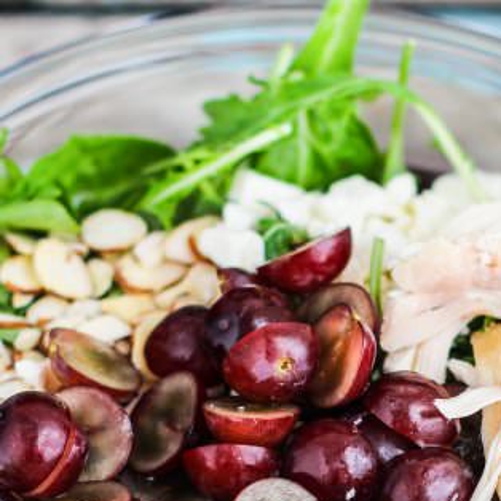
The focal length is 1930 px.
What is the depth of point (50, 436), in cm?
39.6
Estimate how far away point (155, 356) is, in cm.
43.8
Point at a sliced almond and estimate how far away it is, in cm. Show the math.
Position in the image: (147, 275)
Edge pixels: (117, 275), (182, 275)
Size in the image = 182 - 117 = 65 px
Actual size ≈ 1.6 cm
Depth = focal length × actual size / size in the image = 1930 × 1.6 / 65 = 47.5 cm
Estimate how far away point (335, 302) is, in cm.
43.2
